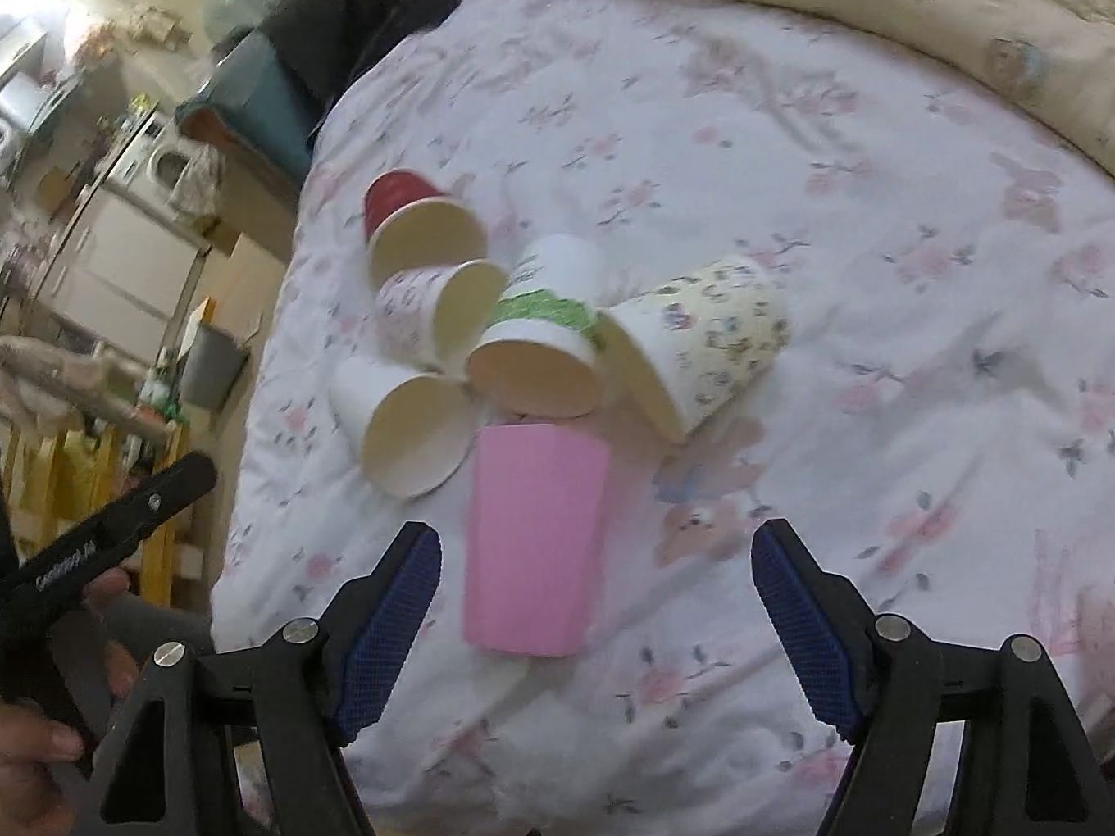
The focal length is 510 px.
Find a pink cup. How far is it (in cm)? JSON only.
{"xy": [540, 478], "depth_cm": 20.7}
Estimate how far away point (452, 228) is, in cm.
30.5
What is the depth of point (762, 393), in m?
0.24
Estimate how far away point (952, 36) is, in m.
0.22
